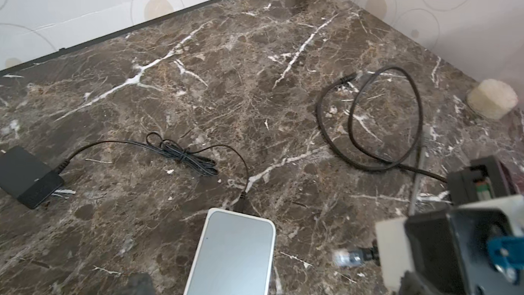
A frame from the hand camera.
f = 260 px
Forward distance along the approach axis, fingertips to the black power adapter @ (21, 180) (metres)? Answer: 0.14 m.
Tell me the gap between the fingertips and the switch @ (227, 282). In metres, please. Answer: Around 0.15 m to the switch @ (227, 282).
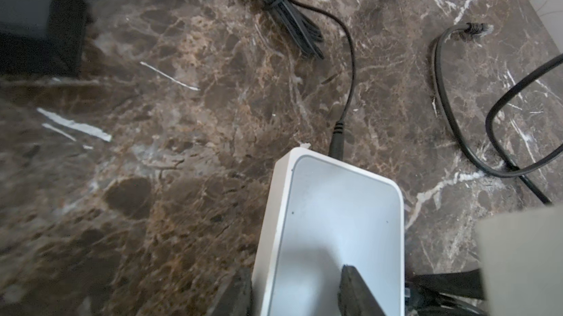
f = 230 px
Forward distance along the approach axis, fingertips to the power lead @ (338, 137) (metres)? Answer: 0.06 m.
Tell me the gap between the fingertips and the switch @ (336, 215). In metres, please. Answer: Around 0.03 m to the switch @ (336, 215).
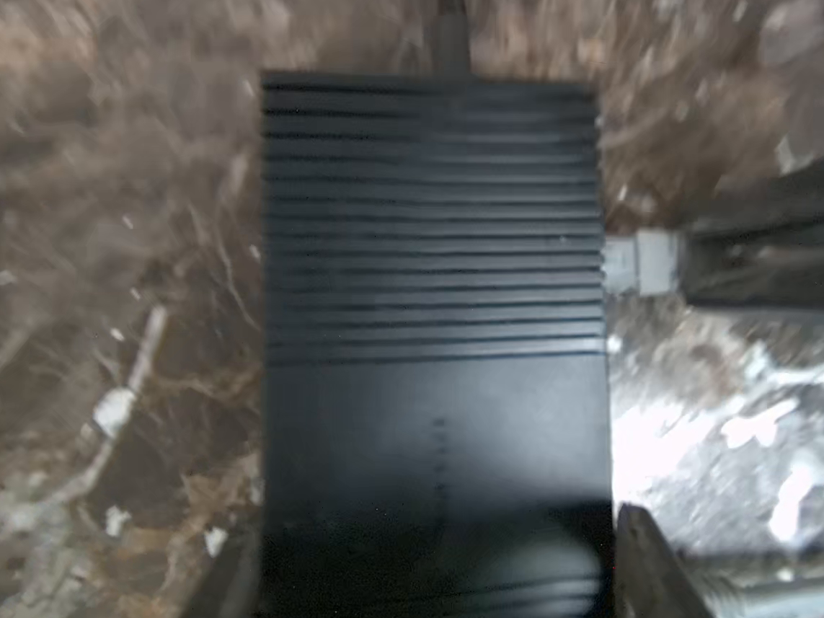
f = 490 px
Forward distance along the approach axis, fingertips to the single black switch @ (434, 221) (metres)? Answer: 0.02 m.
